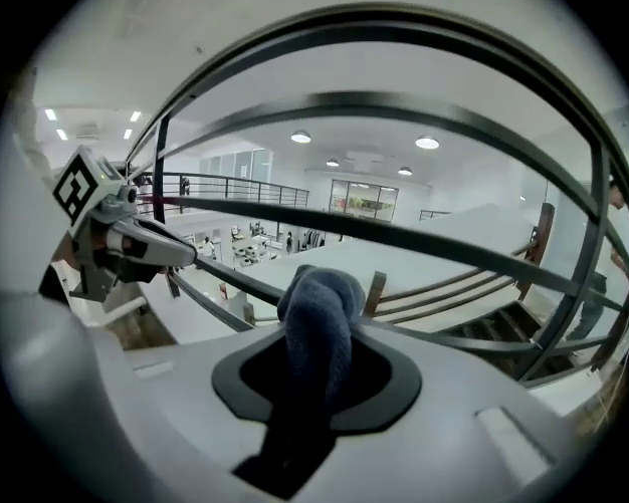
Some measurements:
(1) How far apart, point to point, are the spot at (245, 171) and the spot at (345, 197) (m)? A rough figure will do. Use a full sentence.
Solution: Between the spot at (245, 171) and the spot at (345, 197), the distance is 4.9 m.
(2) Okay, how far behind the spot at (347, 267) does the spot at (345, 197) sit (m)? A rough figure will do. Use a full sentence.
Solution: From the camera, the spot at (345, 197) is more distant than the spot at (347, 267) by 5.8 m.
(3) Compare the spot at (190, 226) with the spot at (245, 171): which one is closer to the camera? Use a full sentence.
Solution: Of the spot at (190, 226) and the spot at (245, 171), the lower depth value goes to the spot at (190, 226).
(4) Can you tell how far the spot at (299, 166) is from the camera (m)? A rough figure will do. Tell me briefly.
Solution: The spot at (299, 166) sits 6.7 m from the camera.
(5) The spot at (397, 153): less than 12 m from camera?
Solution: Yes
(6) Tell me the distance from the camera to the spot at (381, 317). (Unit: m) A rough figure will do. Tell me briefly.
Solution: The spot at (381, 317) sits 1.8 m from the camera.
